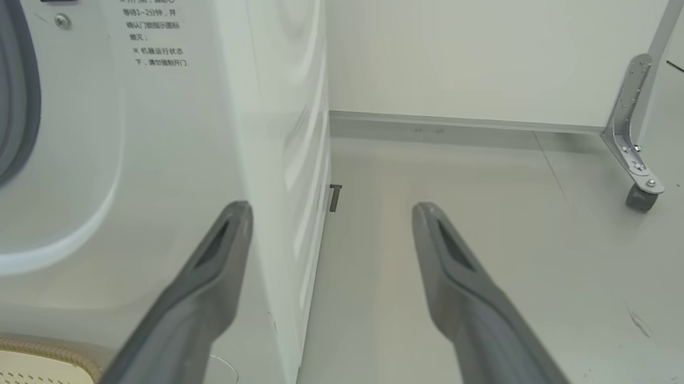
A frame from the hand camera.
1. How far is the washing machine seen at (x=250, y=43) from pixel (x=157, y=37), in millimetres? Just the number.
62
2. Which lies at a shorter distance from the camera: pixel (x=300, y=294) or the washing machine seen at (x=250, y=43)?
washing machine seen at (x=250, y=43)
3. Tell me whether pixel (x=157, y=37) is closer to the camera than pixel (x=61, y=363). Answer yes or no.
yes
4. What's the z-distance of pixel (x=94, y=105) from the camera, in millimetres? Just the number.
257
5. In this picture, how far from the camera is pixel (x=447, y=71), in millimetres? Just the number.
804
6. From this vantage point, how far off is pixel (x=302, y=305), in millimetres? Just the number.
503
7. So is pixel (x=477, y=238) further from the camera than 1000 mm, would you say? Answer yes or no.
no
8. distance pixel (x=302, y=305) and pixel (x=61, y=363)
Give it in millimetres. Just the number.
260
